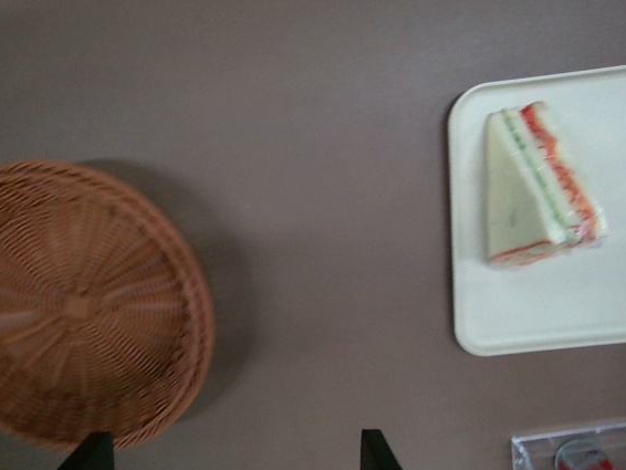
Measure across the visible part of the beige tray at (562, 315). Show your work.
Real size: about 27.1 cm
Edge pixels: (547, 75), (556, 348)
Size in the image = sqrt((556 - 547)^2 + (348 - 75)^2) = 273 px
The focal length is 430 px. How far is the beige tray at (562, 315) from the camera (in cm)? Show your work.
Distance = focal length * real size / size in the image = 430 * 27.1 / 273 = 42.7 cm
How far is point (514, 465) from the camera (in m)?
0.48
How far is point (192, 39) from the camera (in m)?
0.40
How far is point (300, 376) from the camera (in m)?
0.47
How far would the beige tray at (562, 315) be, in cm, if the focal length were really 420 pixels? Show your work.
Distance = focal length * real size / size in the image = 420 * 27.1 / 273 = 41.7 cm
